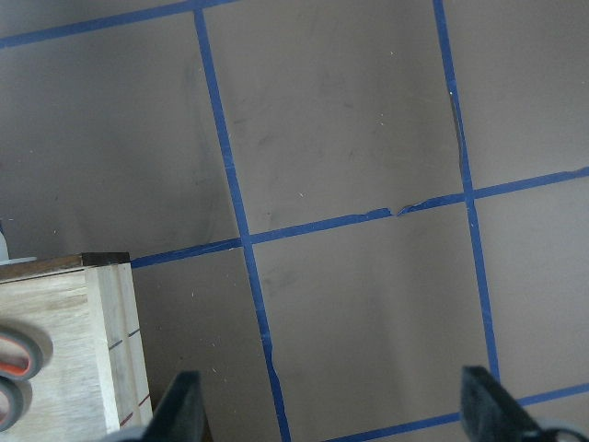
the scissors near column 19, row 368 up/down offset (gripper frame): 7.2 centimetres down
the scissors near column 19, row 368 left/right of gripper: left
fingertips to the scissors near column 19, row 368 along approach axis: 15.8 centimetres
